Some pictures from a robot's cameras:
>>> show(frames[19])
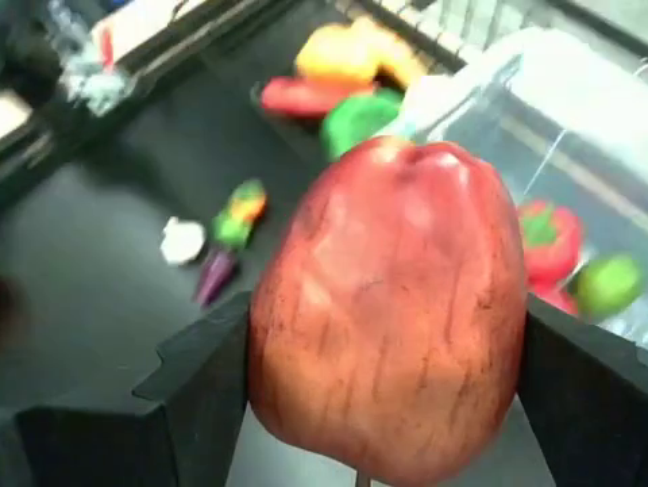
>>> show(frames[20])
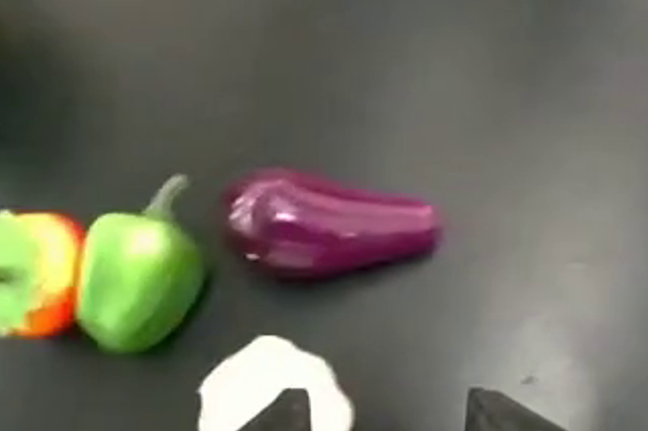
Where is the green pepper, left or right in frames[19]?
Right

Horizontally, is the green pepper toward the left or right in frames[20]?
Left

